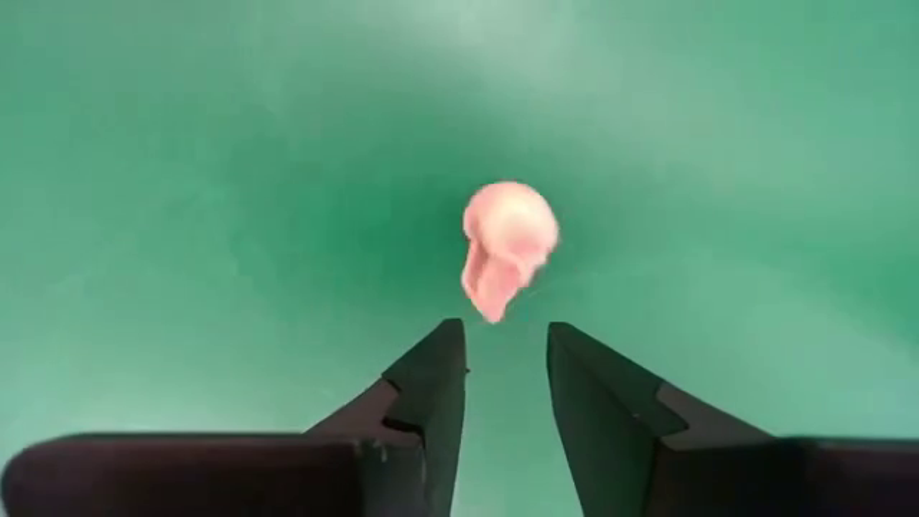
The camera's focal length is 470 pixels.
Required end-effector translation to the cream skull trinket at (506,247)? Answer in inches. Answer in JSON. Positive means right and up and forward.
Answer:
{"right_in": 0.0, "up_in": 0.7, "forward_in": 0.7}
